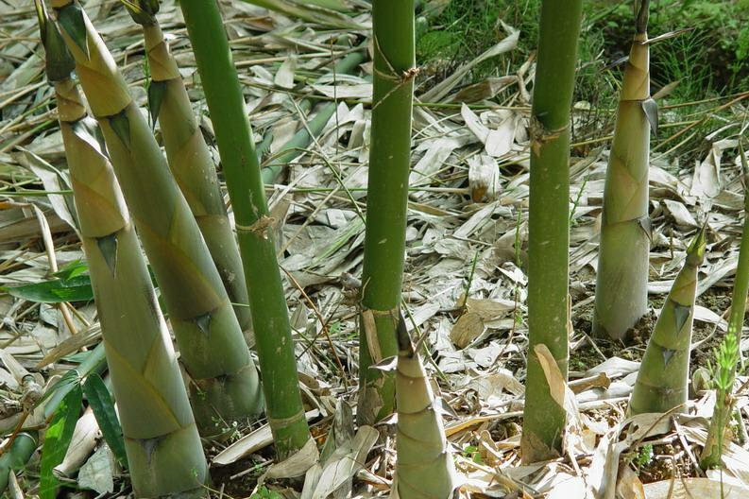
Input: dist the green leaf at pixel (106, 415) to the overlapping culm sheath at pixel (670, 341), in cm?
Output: Estimated: 68.4 cm.
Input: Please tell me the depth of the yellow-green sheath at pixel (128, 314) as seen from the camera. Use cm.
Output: The camera is 136.3 cm from the yellow-green sheath at pixel (128, 314).
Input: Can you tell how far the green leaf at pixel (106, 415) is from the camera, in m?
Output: Its depth is about 1.547 m.
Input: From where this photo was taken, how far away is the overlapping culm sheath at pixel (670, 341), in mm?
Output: 1444 mm, roughly.
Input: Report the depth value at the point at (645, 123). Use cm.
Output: Close to 165.8 cm.
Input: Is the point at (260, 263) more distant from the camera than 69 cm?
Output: yes
